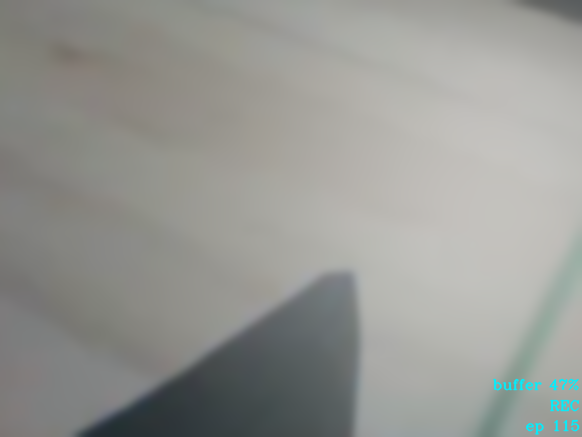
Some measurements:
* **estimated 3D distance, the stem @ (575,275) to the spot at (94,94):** 5.6 in
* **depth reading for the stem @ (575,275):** 7.0 in
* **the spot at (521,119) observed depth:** 7.8 in
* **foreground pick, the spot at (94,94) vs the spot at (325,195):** The spot at (325,195)
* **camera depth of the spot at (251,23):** 9.2 in
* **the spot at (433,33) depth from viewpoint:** 8.5 in
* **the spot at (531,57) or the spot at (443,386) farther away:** The spot at (531,57)
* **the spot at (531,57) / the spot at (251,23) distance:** 3.2 in
